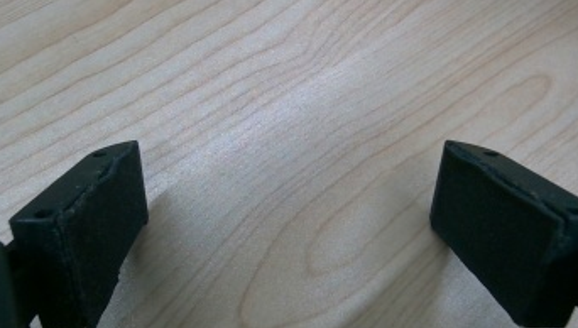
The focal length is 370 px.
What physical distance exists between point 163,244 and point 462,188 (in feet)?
0.246

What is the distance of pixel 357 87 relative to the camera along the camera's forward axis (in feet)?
0.400

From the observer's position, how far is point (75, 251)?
0.202 ft

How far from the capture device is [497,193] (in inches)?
2.95

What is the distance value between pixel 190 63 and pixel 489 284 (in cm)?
10.4

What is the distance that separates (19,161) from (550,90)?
16.9 centimetres

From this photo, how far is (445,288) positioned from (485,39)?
0.090 metres

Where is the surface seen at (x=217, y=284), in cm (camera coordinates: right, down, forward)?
(-1.9, 3.1, 9.3)

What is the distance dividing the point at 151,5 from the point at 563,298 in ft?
0.469

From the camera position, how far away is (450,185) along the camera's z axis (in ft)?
0.288

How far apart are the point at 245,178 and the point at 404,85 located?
0.061m

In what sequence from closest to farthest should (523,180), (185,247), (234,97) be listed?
(523,180) → (185,247) → (234,97)

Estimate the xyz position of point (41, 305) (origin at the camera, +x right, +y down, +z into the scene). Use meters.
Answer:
(-0.045, 0.025, 0.062)

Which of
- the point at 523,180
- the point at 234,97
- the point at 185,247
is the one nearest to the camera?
the point at 523,180

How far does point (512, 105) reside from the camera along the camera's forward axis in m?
0.123

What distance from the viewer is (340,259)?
0.098m

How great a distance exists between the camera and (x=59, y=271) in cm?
6.0

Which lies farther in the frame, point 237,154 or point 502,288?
point 237,154

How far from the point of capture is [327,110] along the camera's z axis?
0.385 ft

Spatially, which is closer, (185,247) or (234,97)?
(185,247)

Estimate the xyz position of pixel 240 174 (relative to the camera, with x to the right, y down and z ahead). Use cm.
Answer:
(-1.4, 0.3, 10.6)

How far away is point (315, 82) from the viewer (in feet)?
0.399

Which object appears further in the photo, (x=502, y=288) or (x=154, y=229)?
(x=154, y=229)
